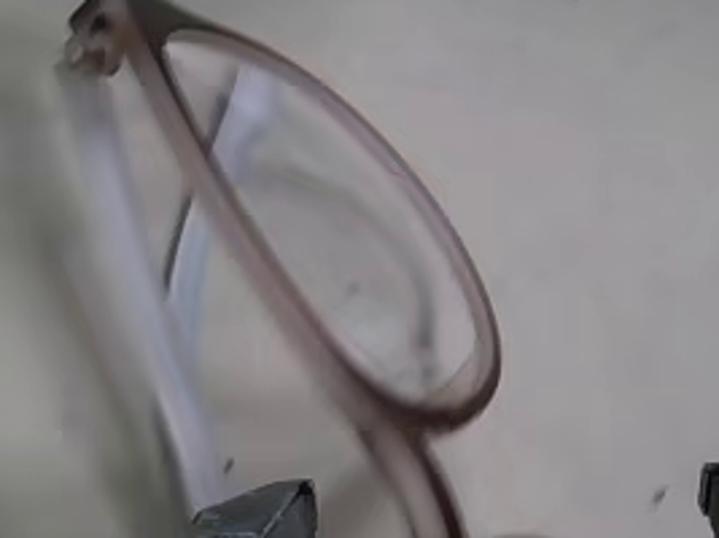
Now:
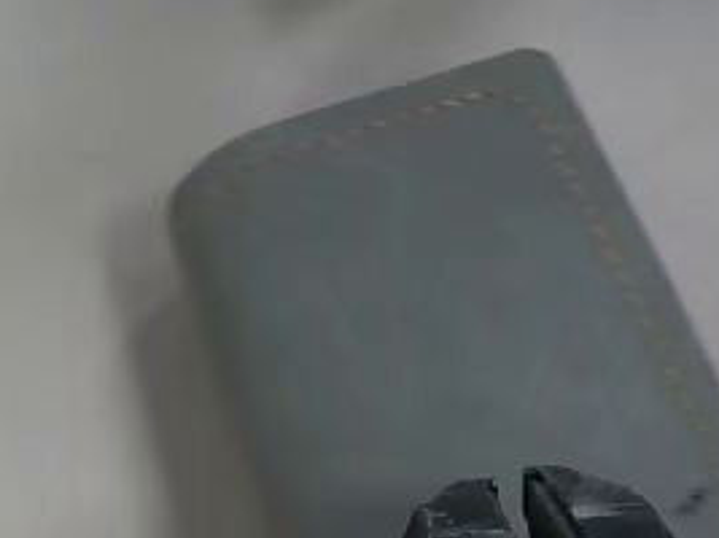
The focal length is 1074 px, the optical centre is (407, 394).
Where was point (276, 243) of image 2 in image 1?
moved
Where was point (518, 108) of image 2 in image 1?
moved
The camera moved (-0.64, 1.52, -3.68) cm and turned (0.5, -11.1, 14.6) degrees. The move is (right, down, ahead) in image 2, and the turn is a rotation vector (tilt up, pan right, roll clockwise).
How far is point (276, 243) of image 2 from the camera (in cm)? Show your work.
Same point in image 1: it moved, so can't triangulate
Estimated depth ≈ 15.4 cm
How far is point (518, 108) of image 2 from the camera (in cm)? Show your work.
Same point in image 1: it moved, so can't triangulate
Estimated depth ≈ 16.9 cm
